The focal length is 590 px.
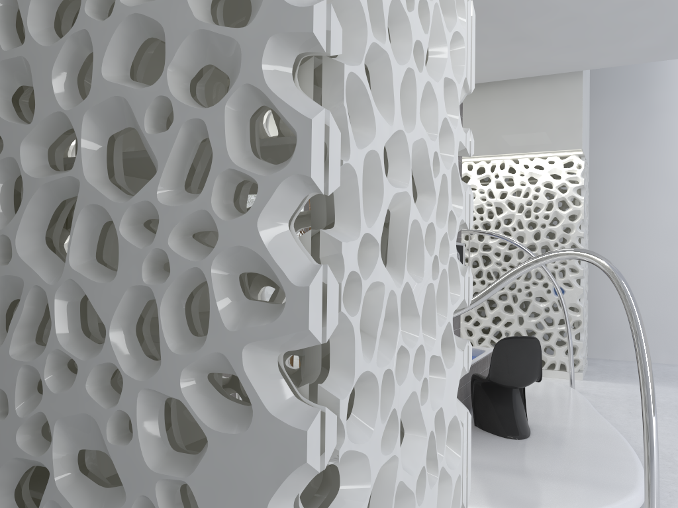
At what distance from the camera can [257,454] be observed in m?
1.09

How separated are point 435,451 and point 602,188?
30.9ft

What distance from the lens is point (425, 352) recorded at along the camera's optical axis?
1660mm

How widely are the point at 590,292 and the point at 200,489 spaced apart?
395 inches

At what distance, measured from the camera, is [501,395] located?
5.12 m

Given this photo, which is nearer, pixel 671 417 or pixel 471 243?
pixel 671 417

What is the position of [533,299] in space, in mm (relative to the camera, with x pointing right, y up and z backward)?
(2759, -653, -8336)

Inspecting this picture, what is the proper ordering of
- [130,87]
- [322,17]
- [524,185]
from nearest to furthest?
[322,17] < [130,87] < [524,185]

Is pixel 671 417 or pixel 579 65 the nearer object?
pixel 671 417

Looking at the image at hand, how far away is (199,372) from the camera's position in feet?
3.91

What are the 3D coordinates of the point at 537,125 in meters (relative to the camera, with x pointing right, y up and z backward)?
(2.70, 1.75, -7.98)

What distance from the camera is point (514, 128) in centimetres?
811

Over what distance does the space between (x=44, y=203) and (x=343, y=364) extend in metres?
0.81

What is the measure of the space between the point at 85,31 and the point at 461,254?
408cm

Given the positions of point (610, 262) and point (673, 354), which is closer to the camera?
point (610, 262)

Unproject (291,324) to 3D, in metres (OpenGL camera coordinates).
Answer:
(-0.09, -0.13, -1.06)

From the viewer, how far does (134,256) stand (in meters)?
1.23

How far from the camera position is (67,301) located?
1.35 meters

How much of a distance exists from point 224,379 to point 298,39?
181 centimetres

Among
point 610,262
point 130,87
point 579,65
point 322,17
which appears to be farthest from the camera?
point 579,65

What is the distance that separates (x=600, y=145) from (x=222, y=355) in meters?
10.3

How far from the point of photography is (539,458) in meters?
4.30

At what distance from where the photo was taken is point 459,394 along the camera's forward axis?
5178 millimetres
